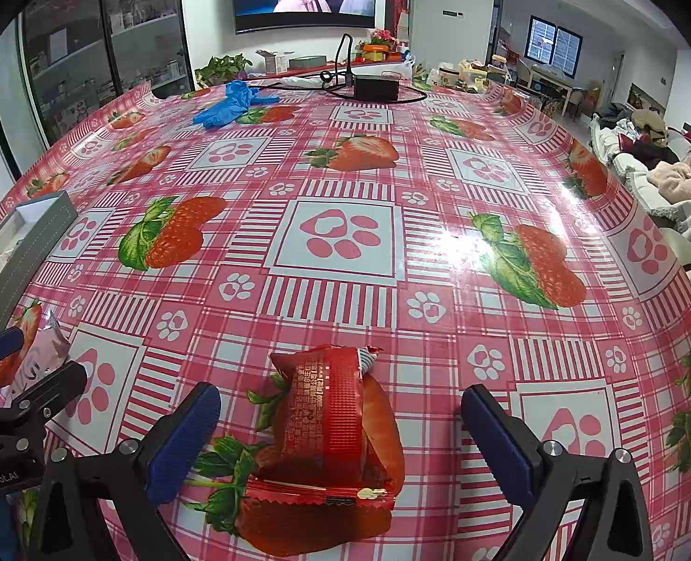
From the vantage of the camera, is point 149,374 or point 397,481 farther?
point 149,374

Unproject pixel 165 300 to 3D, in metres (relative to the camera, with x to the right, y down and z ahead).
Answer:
(-0.100, 0.010, 0.137)

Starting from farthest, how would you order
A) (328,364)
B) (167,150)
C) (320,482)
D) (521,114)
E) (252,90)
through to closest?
(252,90) > (521,114) > (167,150) > (328,364) > (320,482)

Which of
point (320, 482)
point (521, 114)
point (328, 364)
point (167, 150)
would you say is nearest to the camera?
point (320, 482)

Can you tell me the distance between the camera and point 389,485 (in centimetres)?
7.4

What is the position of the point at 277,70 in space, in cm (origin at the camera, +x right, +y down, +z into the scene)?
(-51.8, -165.8, 178.5)

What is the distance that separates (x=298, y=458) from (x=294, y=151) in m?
0.246

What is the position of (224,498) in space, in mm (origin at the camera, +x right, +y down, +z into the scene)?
(-46, 82, 79)

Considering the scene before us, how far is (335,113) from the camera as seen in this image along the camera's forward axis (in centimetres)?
32.3

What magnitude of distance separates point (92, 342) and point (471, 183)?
29.8cm

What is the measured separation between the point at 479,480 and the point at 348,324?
9.1 centimetres

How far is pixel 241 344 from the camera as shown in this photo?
12.3 cm

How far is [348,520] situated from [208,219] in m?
0.191

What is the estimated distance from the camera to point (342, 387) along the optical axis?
0.086m

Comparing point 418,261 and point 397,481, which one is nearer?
point 397,481

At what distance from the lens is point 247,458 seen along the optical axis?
0.298 ft

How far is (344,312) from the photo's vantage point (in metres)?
0.135

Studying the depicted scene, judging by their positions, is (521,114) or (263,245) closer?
(263,245)

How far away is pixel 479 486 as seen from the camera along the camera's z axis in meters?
0.083

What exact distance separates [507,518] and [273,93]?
1.888ft

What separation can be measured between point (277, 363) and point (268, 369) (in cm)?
1.4

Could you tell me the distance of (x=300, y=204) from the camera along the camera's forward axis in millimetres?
189

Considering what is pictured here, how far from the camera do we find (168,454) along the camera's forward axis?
0.060 m
